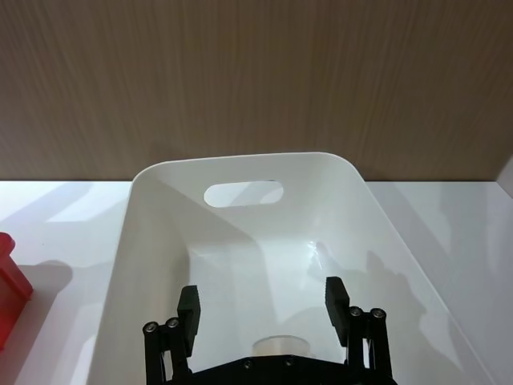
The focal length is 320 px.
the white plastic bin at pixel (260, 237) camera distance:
14 inches
